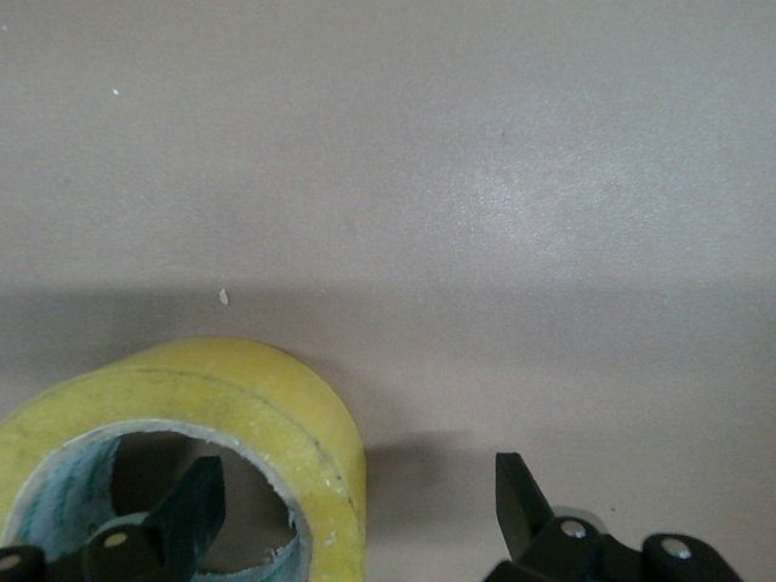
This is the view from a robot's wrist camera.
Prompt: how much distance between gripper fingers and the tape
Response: Around 6.2 cm to the tape.

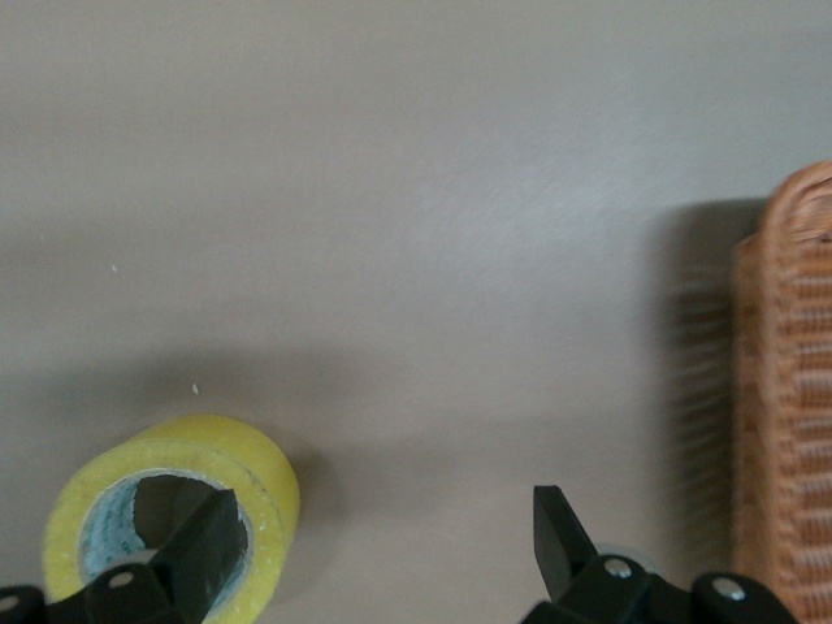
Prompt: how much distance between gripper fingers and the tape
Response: Around 10.1 cm to the tape.

